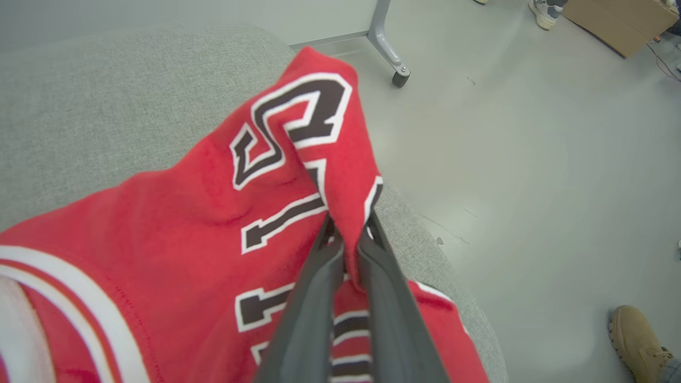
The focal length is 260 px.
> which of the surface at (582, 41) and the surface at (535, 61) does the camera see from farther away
The surface at (582, 41)
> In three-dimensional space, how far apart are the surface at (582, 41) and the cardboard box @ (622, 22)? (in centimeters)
33.3 cm
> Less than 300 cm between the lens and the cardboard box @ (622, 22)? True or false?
True
